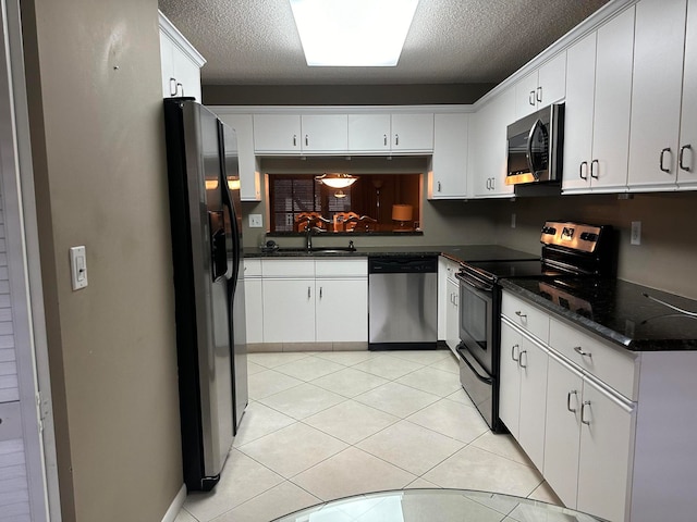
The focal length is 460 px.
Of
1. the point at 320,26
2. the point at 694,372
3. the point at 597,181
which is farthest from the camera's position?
the point at 320,26

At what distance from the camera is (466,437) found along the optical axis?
2.63 m

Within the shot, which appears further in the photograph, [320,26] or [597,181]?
[320,26]

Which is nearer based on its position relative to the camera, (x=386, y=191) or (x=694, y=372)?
(x=694, y=372)

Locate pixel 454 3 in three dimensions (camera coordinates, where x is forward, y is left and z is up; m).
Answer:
(2.66, -0.61, 1.48)

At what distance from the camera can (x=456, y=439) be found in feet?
8.57

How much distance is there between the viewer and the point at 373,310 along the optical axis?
4.14 metres

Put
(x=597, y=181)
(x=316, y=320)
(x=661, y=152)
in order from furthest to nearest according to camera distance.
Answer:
(x=316, y=320) > (x=597, y=181) > (x=661, y=152)

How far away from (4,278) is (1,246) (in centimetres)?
8

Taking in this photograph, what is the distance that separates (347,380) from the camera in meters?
3.53

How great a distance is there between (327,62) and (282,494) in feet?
9.89

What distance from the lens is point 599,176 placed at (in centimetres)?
219

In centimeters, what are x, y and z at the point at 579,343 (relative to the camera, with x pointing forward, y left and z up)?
(173, -87, -31)

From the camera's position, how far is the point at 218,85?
4395 millimetres

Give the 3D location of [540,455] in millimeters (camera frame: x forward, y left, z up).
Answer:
(2098, -873, -883)

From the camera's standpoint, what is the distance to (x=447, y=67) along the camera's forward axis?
13.0 feet

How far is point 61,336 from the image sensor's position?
1180 millimetres

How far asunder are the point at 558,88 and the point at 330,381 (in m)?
2.47

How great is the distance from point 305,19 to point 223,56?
112cm

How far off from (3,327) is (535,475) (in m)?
2.26

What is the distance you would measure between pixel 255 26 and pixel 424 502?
9.40ft

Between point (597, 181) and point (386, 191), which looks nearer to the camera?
point (597, 181)

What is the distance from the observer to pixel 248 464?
2.38 m
